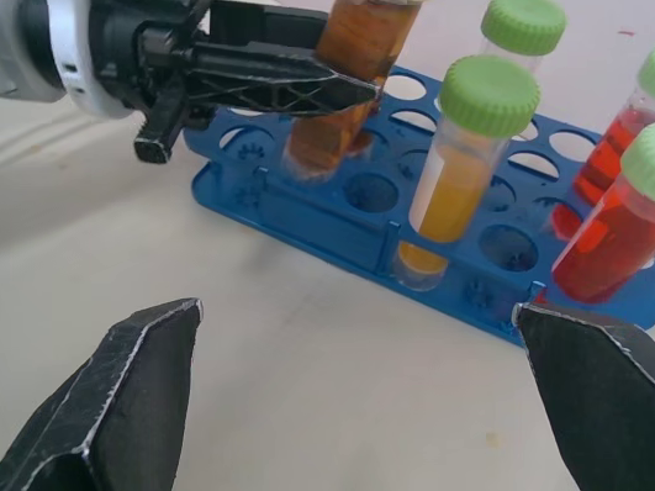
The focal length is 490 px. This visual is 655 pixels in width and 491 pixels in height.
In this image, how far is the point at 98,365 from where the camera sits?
0.218ft

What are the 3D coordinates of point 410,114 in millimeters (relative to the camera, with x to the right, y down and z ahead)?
(49, -78, 291)

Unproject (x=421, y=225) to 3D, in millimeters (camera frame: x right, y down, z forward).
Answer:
(43, -9, 223)

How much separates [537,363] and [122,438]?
0.075 meters

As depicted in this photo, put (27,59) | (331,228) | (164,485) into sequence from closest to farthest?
(164,485), (27,59), (331,228)

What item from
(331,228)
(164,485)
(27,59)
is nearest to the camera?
(164,485)

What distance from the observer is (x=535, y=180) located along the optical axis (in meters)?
0.259

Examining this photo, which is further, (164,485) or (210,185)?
(210,185)

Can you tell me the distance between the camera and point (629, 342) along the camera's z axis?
0.237ft

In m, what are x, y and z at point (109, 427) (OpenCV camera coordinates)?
(-0.027, 0.023, 0.059)

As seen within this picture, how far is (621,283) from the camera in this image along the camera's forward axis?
20.2 cm

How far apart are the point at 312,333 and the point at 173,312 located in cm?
16.7

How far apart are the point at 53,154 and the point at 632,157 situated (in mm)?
307

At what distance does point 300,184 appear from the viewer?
0.238 metres

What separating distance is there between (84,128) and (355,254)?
8.03 inches

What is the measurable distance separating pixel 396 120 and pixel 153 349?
23.3 centimetres

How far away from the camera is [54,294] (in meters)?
0.242

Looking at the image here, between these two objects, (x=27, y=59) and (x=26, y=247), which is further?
(x=26, y=247)

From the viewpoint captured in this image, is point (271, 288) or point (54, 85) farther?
point (271, 288)

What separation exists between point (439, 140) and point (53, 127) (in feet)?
0.851

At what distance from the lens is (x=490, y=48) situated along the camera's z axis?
0.702 ft

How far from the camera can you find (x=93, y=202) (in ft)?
0.926

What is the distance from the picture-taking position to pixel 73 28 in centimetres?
16.4
